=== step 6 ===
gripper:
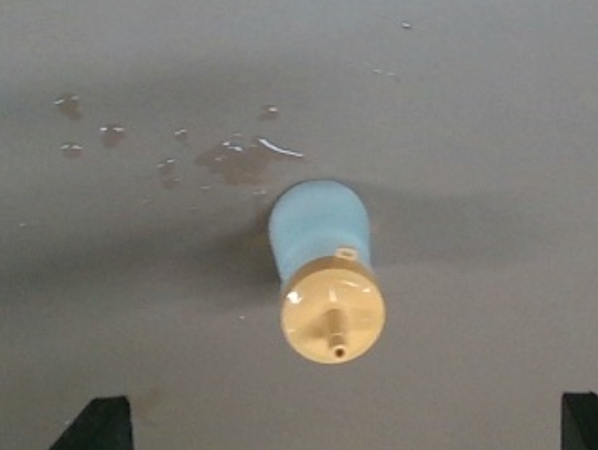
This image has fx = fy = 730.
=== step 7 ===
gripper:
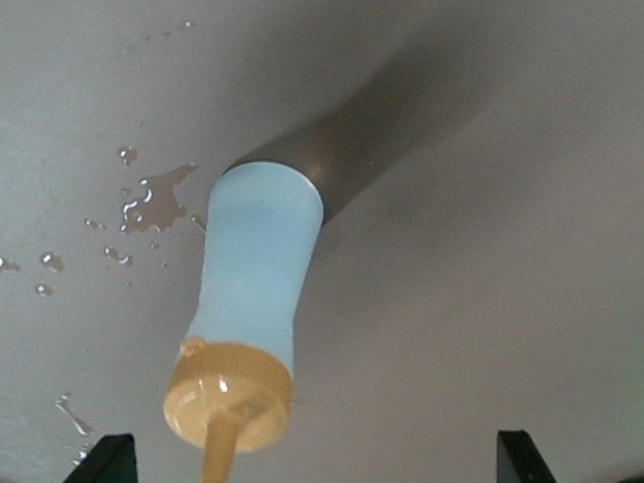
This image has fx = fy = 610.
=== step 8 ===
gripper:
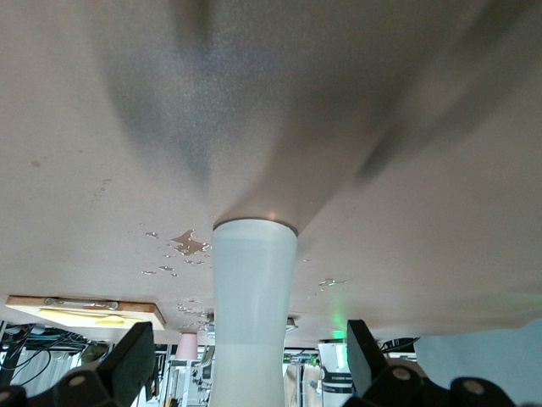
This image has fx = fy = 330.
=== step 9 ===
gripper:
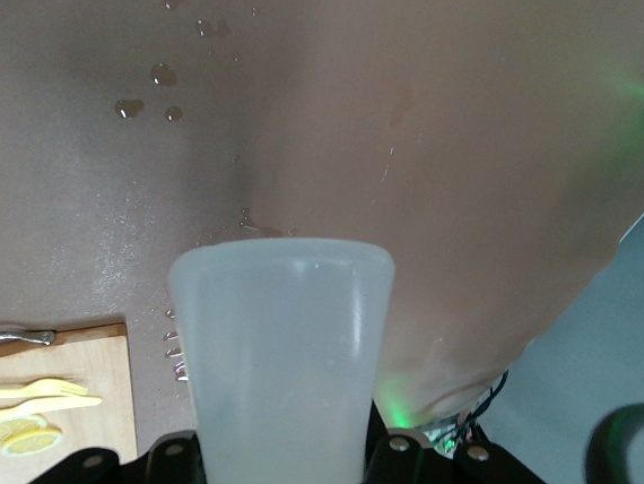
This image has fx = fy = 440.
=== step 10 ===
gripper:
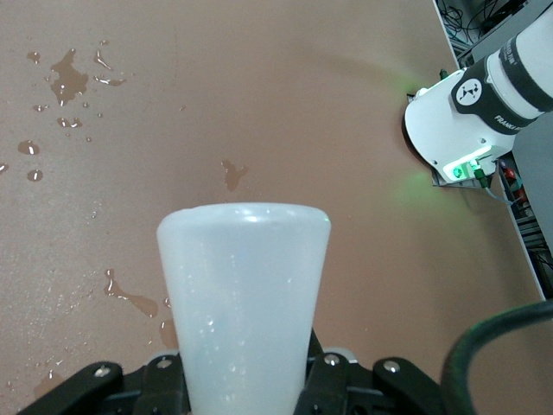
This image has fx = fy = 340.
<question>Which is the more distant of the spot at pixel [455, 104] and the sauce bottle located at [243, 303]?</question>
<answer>The spot at pixel [455, 104]</answer>
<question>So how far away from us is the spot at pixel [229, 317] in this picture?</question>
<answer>4.5 inches</answer>
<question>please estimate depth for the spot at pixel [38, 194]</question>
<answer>12.0 inches</answer>
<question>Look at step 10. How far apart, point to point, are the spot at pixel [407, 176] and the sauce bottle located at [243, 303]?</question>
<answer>19.4 inches</answer>
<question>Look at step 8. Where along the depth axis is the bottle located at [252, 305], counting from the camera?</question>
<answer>8.8 inches</answer>
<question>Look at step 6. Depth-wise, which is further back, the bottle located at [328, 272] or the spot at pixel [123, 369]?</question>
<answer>The spot at pixel [123, 369]</answer>
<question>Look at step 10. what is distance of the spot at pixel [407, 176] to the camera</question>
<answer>21.5 inches</answer>
